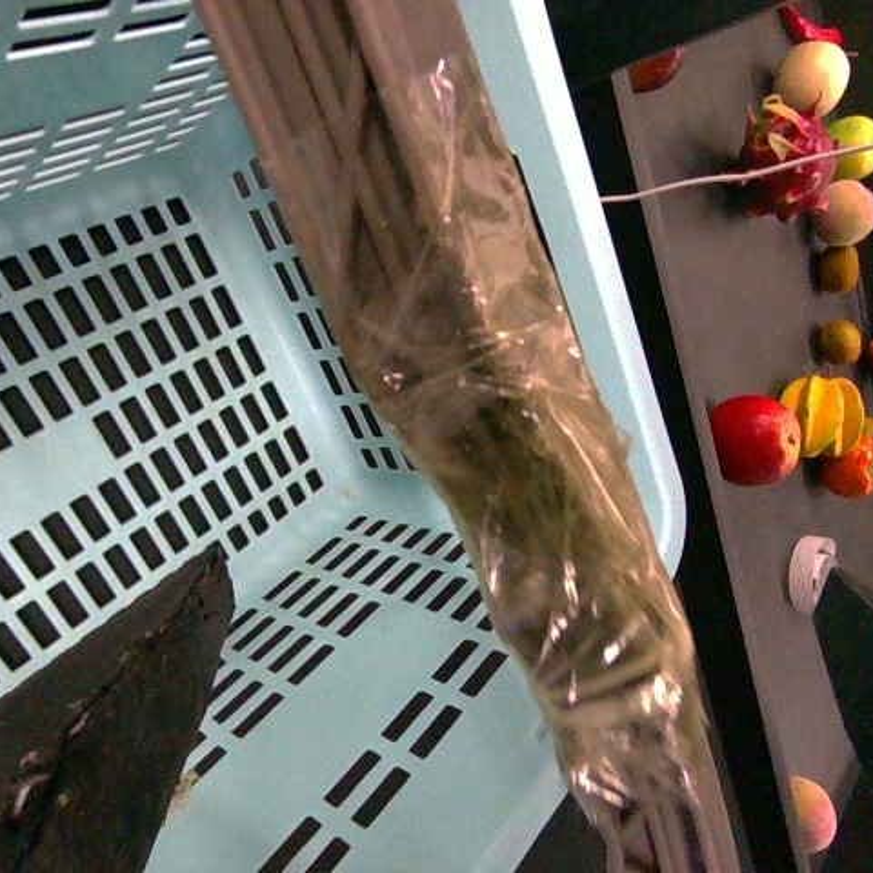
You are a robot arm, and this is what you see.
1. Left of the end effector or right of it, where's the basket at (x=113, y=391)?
left
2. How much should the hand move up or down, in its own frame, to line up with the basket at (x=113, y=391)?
80 mm down
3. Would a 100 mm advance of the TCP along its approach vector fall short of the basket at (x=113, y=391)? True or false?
true
